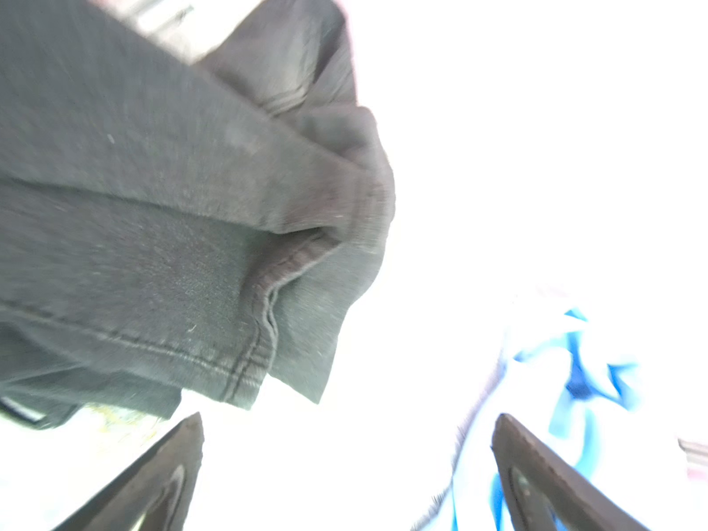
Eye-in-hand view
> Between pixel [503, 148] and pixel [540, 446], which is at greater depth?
pixel [503, 148]
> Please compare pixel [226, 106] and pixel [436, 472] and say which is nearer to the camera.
pixel [226, 106]
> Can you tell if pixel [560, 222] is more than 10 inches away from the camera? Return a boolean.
true
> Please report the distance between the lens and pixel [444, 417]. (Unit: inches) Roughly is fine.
13 inches
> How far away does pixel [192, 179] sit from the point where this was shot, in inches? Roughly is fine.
5 inches
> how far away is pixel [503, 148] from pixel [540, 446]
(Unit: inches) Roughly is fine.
13 inches
